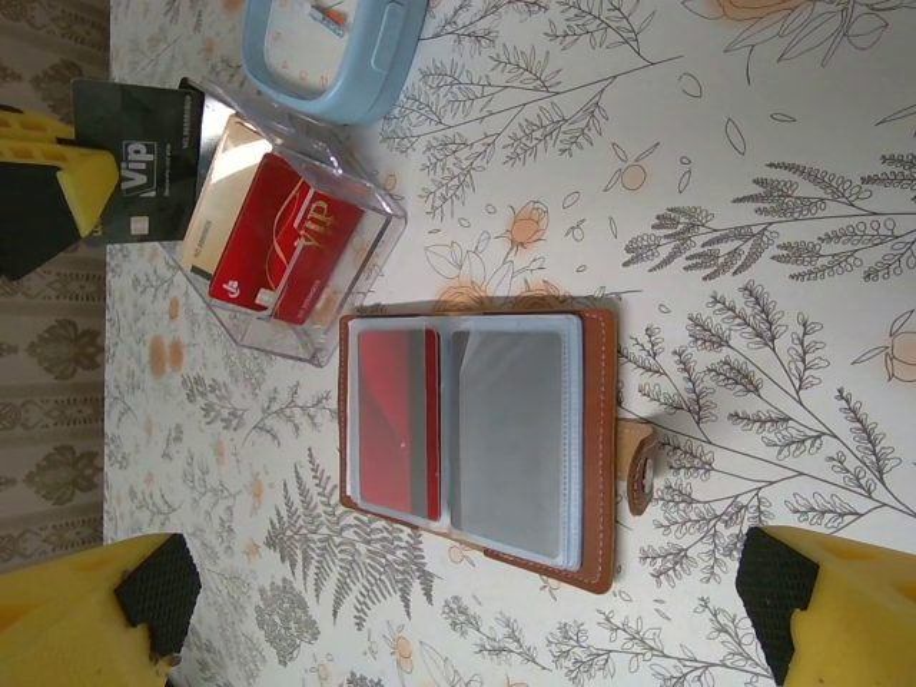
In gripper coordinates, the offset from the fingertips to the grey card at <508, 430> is 1.8 cm right, 5.3 cm down and 11.6 cm forward.
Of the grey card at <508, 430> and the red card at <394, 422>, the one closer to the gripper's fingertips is the grey card.
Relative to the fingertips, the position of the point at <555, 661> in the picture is lower.
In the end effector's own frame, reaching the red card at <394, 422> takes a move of 3.2 cm left, 7.5 cm down and 15.5 cm forward.
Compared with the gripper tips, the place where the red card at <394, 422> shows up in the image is higher.
